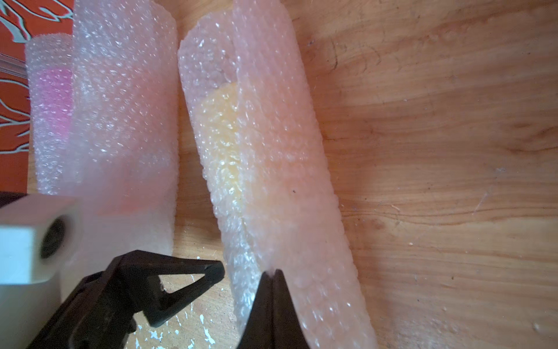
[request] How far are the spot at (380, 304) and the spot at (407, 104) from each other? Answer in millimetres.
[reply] About 149 mm.
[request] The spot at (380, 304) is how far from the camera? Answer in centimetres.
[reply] I'd say 15 cm.
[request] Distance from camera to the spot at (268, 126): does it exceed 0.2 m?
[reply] No.
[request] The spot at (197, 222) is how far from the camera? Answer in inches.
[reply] The camera is 10 in from the spot at (197, 222).
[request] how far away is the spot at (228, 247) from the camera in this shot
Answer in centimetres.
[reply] I'd say 14 cm.
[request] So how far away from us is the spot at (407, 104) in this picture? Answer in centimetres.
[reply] The camera is 15 cm from the spot at (407, 104).
